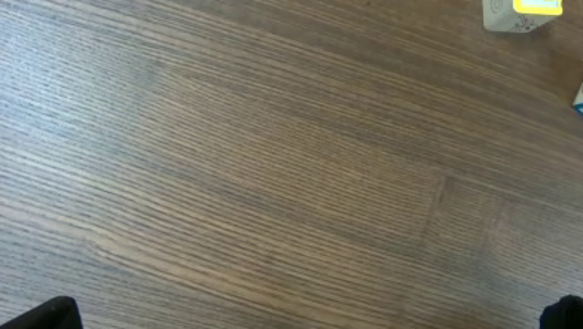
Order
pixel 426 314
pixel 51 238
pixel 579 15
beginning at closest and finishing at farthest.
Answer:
1. pixel 51 238
2. pixel 426 314
3. pixel 579 15

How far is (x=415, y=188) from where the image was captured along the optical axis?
261 millimetres

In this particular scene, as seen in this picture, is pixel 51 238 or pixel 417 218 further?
pixel 417 218

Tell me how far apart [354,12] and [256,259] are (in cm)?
14.3

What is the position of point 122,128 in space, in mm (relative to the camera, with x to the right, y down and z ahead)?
(-83, -18, 244)

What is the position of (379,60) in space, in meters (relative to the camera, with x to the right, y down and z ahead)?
(0.049, -0.058, 0.263)

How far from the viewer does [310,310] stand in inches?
9.85

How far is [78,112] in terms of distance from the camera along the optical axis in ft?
0.80

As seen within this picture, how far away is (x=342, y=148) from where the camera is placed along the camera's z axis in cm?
25.8

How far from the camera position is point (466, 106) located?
0.879 ft

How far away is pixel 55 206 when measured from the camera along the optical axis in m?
0.24

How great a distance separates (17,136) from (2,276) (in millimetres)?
66

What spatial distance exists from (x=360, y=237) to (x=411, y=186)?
0.04 metres

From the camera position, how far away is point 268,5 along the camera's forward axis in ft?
0.84

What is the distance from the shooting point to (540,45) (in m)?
0.28

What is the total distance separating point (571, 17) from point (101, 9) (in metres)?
0.27

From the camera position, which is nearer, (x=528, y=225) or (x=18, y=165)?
(x=18, y=165)

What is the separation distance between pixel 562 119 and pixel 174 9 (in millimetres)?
229

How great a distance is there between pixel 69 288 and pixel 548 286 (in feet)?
0.83

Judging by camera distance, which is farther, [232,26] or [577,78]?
[577,78]

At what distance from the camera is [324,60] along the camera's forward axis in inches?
10.20

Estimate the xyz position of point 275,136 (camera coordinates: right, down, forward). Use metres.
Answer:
(-0.008, -0.015, 0.253)

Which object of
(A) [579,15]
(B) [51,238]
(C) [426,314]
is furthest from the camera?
(A) [579,15]
